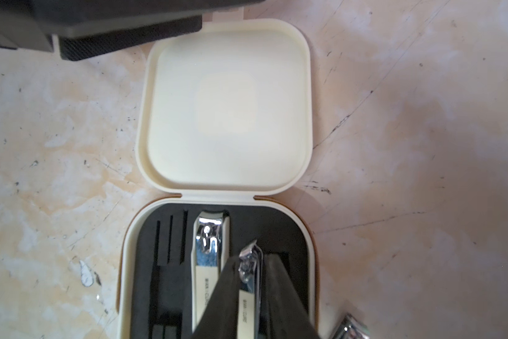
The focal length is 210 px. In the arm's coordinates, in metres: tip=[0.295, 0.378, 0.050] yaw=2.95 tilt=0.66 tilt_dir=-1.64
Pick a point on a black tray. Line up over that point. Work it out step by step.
Black tray: at (273, 225)
Spot straight below the gripper: (250, 273)
Gap right in the image ≈ 0.011 m
Gap up in the image ≈ 0.019 m
Image right, in the arm's axes = (cos(yaw), sin(yaw)) = (cos(2.95), sin(2.95)) = (-0.982, 0.190)
Image up, in the arm's axes = (-sin(yaw), cos(yaw)) = (-0.190, -0.982)
Move = gap right * image right + gap up * image up = 0.011 * (-0.982, 0.190) + 0.019 * (-0.190, -0.982) = (-0.014, -0.017) m
New position = tip + move = (0.295, 0.378) + (-0.014, -0.017) = (0.281, 0.361) m
Distance to move = sqrt((-0.014)^2 + (-0.017)^2) = 0.022 m
Lined up before the move (within 0.02 m)? 0.022 >= 0.02, so no
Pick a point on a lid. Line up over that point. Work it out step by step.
Lid: at (227, 108)
Spot straight below the gripper: (250, 273)
Gap right in the image ≈ -0.018 m
Gap up in the image ≈ 0.087 m
Image right, in the arm's axes = (cos(yaw), sin(yaw)) = (cos(2.95), sin(2.95)) = (-0.982, 0.190)
Image up, in the arm's axes = (-sin(yaw), cos(yaw)) = (-0.190, -0.982)
Move = gap right * image right + gap up * image up = -0.018 * (-0.982, 0.190) + 0.087 * (-0.190, -0.982) = (0.001, -0.089) m
New position = tip + move = (0.295, 0.378) + (0.001, -0.089) = (0.296, 0.289) m
Distance to move = sqrt(0.001^2 + (-0.089)^2) = 0.089 m
Lined up before the move (within 0.02 m)? 0.089 >= 0.02, so no
